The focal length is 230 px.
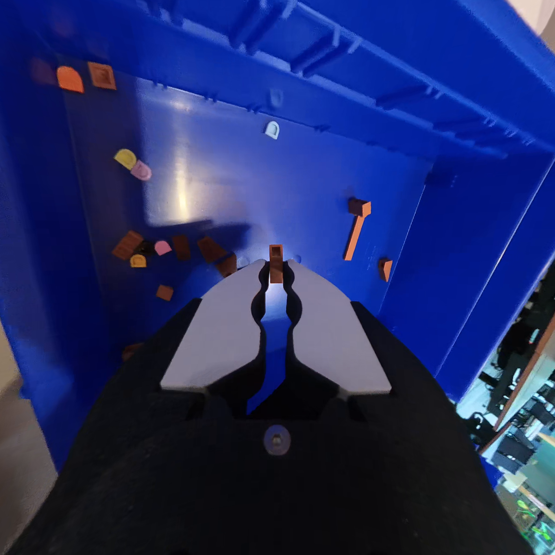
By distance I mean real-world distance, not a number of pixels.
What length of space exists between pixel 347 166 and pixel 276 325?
0.465 feet

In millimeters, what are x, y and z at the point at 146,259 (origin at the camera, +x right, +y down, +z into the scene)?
(-78, -11, 138)

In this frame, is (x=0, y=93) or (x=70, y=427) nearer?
(x=0, y=93)

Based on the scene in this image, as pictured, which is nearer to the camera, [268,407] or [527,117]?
[527,117]

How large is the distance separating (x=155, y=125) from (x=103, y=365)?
13.2cm

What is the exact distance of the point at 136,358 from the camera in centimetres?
7.0

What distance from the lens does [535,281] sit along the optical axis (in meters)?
0.167

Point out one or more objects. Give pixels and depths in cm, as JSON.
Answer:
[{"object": "small brown brick", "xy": [275, 264], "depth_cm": 13.4}, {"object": "blue bin", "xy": [375, 54], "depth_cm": 7.4}]

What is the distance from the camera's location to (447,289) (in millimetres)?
211

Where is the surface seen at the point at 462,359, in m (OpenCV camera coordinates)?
(0.165, 0.073, 0.208)

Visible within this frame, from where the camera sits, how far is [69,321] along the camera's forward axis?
100 mm

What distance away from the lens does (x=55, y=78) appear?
0.092 m

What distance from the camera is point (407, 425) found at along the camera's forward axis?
0.186 feet

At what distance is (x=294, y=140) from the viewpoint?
0.487 ft

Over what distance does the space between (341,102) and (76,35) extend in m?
0.104

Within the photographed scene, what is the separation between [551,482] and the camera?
4091mm

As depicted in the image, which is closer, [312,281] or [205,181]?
[312,281]

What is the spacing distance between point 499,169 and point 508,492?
6.752 metres
